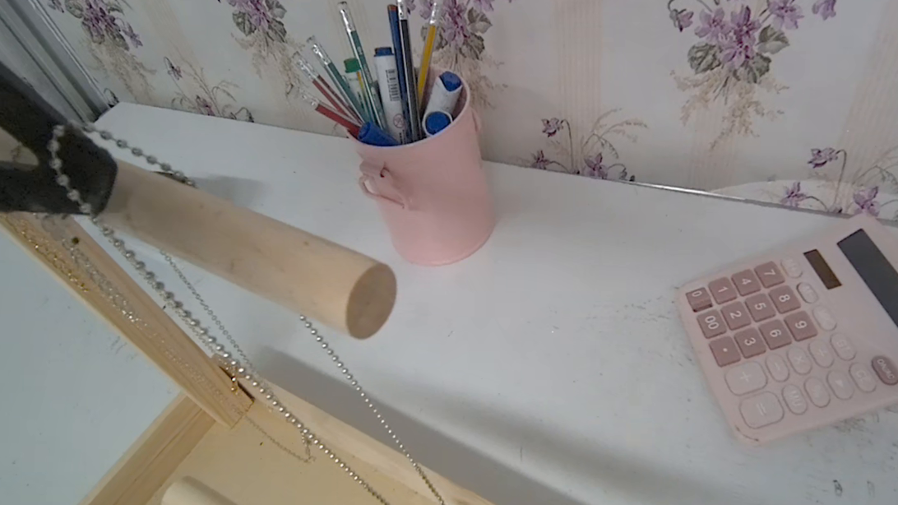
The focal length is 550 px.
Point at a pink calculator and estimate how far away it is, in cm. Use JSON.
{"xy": [825, 331], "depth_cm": 35.7}
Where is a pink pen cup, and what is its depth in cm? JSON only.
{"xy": [424, 179], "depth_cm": 39.2}
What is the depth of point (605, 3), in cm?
42.4
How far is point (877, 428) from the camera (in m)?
0.339
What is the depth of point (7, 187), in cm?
13.2
